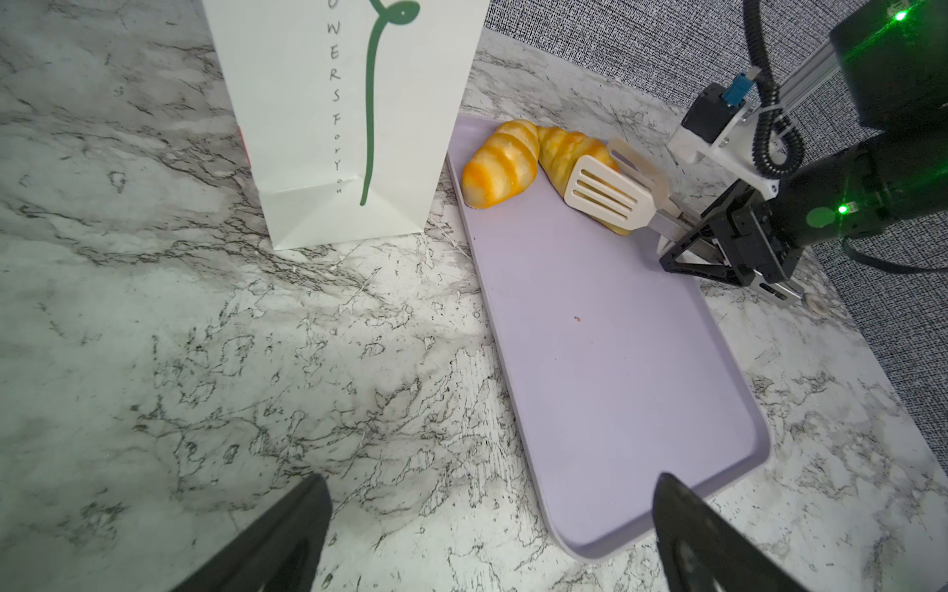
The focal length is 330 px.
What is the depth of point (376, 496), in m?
0.193
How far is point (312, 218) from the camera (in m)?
0.218
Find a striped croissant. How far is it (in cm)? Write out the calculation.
Pixel: (498, 175)
Edge pixels: (481, 146), (525, 188)
Size in pixels = sqrt((525 - 481)**2 + (188 - 146)**2) = 61 px
Actual size ~ 5.4 cm
Distance from the camera = focal length * actual size / size in pixels = 330 * 5.4 / 61 = 29.2 cm
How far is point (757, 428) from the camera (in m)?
0.331
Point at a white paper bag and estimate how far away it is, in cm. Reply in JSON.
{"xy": [317, 101], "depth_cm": 15.8}
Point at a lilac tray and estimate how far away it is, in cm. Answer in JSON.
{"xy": [633, 399], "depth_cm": 29.1}
